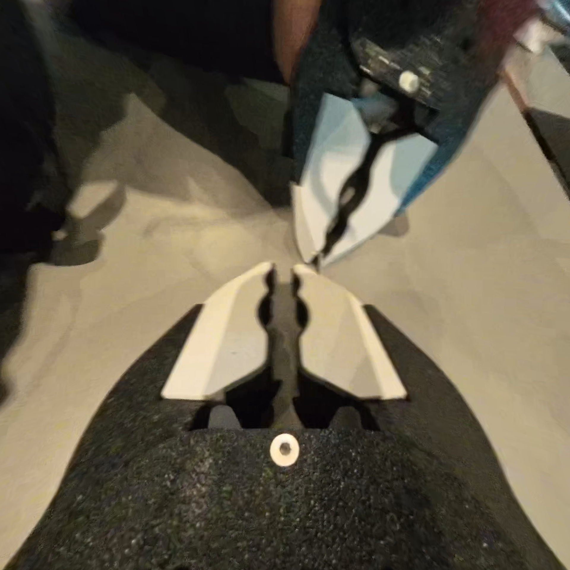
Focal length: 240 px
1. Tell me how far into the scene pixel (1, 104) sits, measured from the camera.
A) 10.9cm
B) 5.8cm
A)
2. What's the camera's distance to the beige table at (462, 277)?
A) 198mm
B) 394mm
A)
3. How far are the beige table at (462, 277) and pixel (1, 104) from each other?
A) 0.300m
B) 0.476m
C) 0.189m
A)
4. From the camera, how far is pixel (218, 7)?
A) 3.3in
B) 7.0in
B)
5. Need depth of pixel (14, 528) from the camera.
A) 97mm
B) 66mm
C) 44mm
A)
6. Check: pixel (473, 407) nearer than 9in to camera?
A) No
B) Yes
B)
